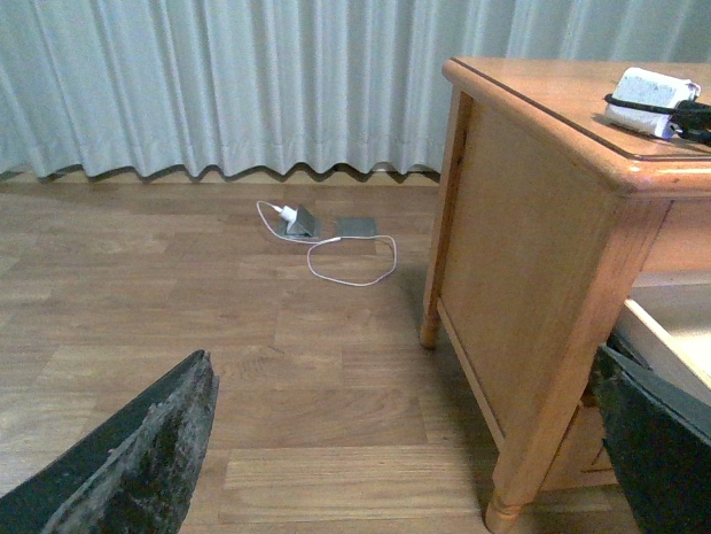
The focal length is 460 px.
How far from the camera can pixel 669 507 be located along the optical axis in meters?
0.077

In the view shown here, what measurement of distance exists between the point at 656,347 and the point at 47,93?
179.9 centimetres

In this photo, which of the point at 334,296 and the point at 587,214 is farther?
the point at 334,296

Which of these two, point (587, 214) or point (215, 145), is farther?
point (215, 145)

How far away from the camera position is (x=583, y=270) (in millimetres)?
368

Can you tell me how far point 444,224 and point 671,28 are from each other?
131.9 cm

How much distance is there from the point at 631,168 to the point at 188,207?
140.4cm

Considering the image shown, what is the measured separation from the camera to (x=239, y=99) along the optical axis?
5.073 ft

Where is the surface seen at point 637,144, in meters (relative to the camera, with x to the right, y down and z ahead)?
(0.195, -0.085, 0.317)

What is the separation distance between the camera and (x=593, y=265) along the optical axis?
0.354 meters

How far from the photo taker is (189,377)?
87mm

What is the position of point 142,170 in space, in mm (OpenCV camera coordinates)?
(-766, -347, 1646)

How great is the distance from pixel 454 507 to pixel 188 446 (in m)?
0.660

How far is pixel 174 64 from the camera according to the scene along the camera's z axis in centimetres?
145.8

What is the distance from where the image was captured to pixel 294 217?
1.365 meters

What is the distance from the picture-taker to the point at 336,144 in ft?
5.470

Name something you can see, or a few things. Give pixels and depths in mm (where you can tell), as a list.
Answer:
- wooden bench (528, 92): 464 mm
- charger (650, 94): 323 mm
- curtain (216, 76): 1480 mm
- thin white cable (356, 284)

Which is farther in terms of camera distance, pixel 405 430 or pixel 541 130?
pixel 405 430
